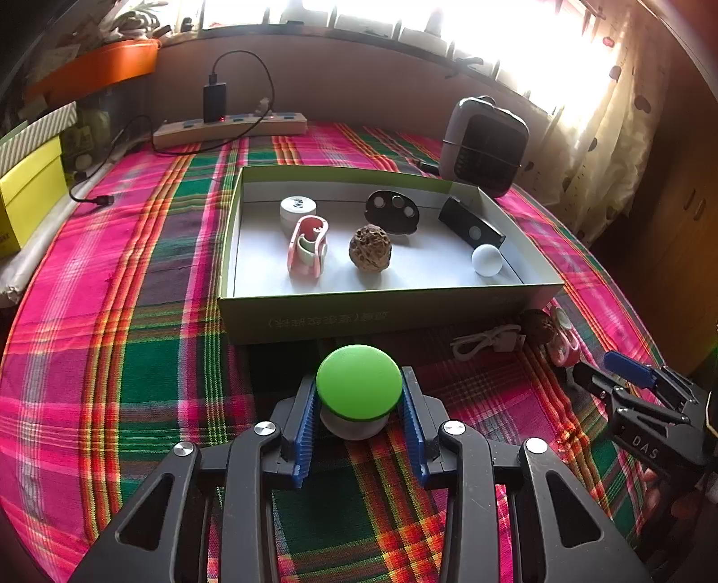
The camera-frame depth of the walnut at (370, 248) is 16.9 cm.
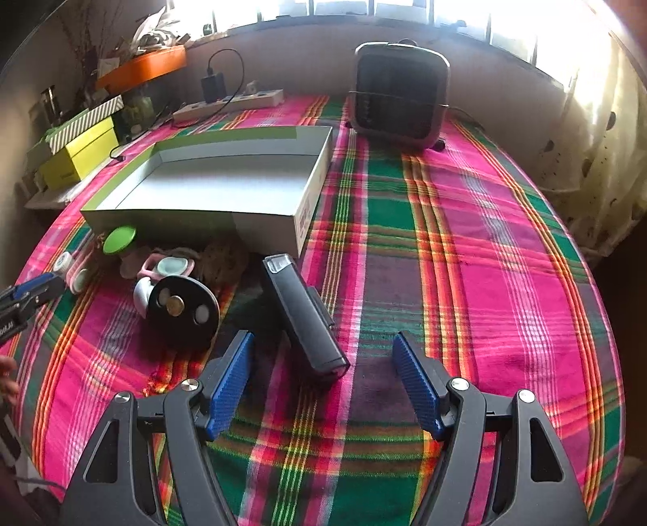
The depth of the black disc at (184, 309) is 11.7 cm.
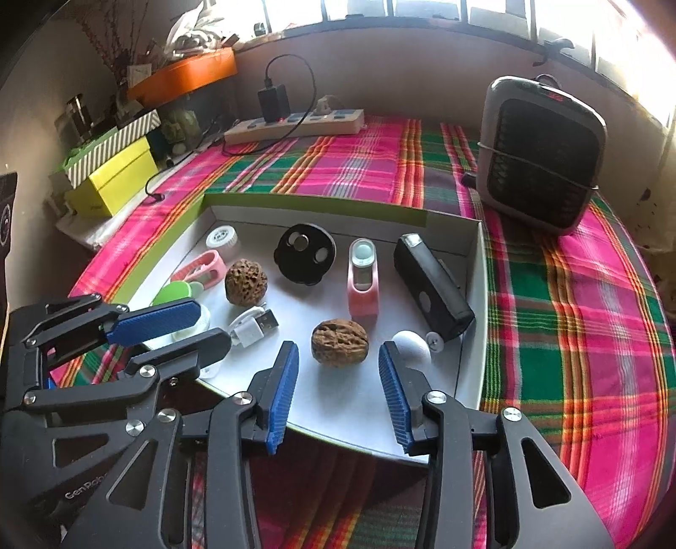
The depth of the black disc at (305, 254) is 17.4 cm.
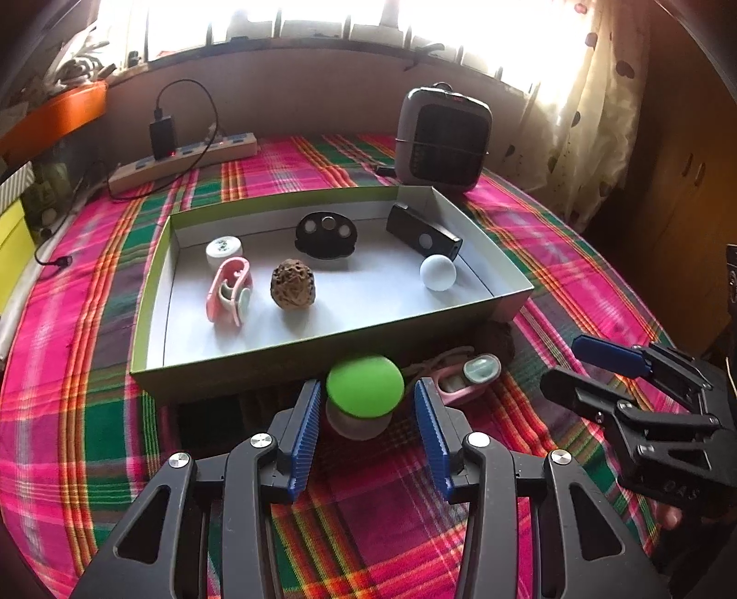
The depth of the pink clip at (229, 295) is 16.3 cm.
